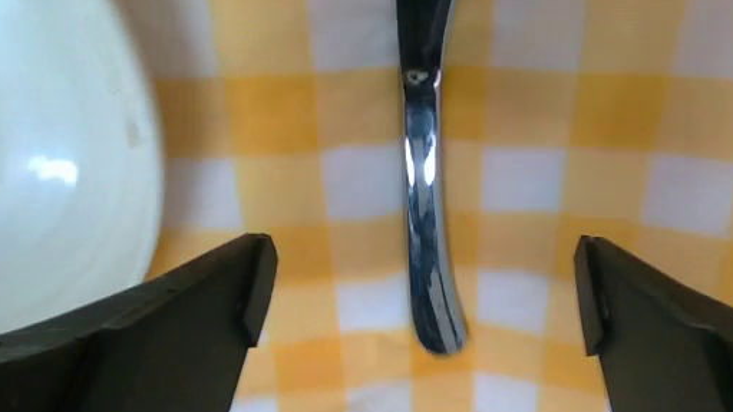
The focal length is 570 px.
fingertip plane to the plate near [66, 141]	3cm
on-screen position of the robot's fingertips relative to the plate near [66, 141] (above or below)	below
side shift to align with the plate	left: 10cm
